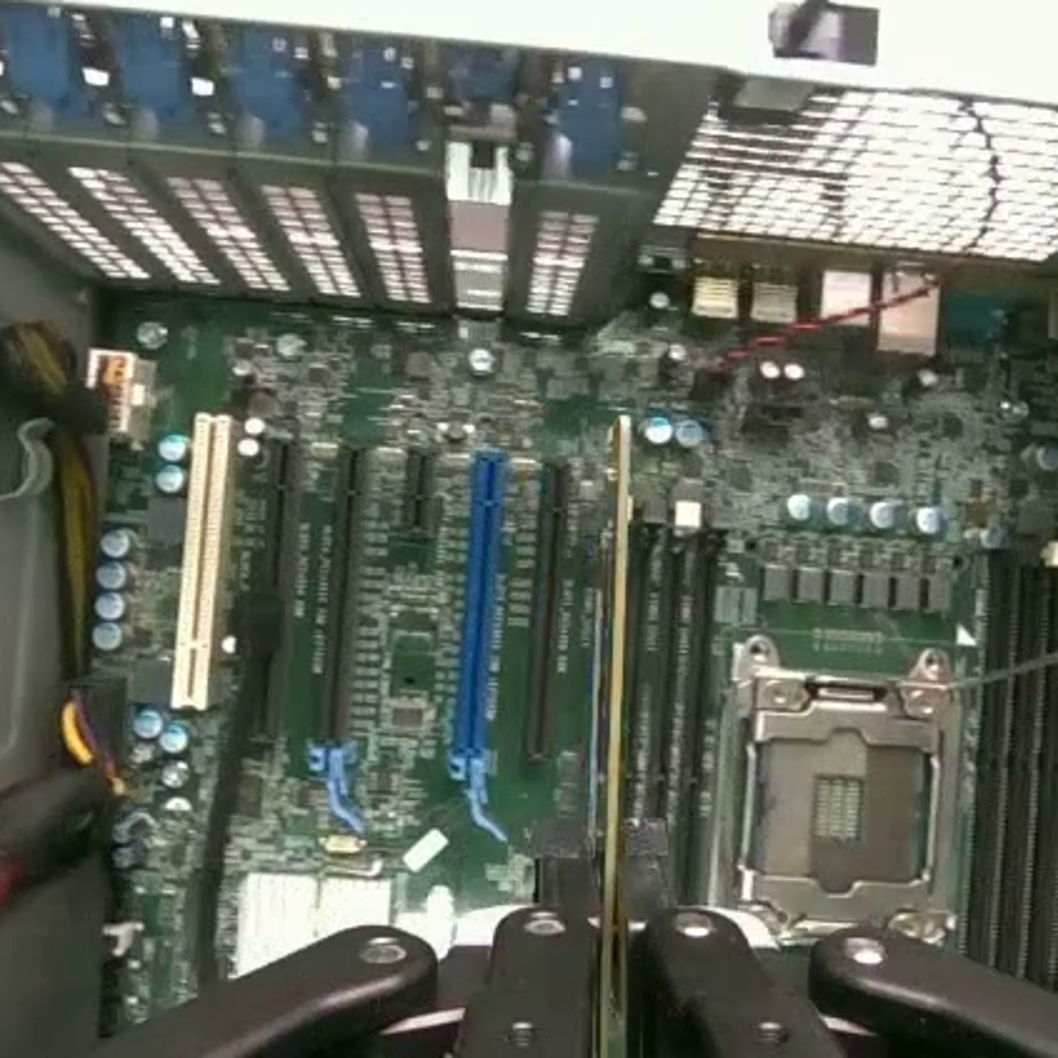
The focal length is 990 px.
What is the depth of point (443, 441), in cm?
30.5
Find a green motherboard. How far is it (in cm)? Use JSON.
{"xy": [383, 701], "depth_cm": 30.2}
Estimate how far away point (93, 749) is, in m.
0.255
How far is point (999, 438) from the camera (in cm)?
31.6
